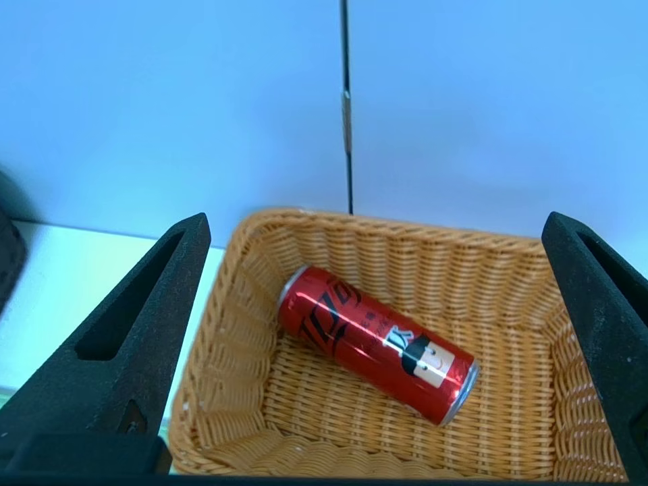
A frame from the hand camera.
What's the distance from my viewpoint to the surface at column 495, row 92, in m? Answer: It's 0.23 m away.
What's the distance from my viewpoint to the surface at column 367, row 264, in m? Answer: It's 0.36 m away.
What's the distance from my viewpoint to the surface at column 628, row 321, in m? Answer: It's 0.08 m away.
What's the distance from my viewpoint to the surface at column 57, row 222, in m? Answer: It's 0.46 m away.
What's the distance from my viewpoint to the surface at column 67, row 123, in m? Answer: It's 0.32 m away.
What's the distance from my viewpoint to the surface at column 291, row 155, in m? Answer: It's 0.30 m away.
